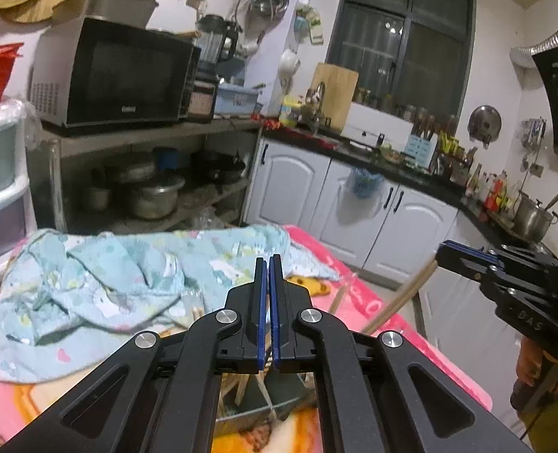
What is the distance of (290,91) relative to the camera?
5.874 feet

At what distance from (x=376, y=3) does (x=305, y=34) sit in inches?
28.74

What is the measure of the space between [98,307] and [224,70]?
3.923 ft

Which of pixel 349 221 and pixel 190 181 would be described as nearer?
pixel 190 181

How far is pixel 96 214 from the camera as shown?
756 millimetres

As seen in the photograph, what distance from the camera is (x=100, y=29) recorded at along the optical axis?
0.33 meters

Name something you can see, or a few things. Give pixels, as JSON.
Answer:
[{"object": "wrapped stick", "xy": [401, 299]}]

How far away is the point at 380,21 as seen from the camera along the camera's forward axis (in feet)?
4.81

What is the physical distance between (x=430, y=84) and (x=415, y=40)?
1.293 feet

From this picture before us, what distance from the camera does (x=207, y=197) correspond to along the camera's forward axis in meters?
1.16

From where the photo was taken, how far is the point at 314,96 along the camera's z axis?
1.42 meters

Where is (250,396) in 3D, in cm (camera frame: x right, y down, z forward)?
(-3.0, 20.0, 25.2)

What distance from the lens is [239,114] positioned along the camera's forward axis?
121.0 centimetres

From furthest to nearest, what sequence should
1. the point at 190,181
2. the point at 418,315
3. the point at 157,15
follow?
the point at 418,315 > the point at 190,181 > the point at 157,15

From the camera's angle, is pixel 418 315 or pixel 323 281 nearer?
pixel 323 281

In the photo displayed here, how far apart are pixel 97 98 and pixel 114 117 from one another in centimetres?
7.6

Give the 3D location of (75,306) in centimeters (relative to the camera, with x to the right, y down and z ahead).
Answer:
(-30.5, 13.1, 28.6)

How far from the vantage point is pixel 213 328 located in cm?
7.3
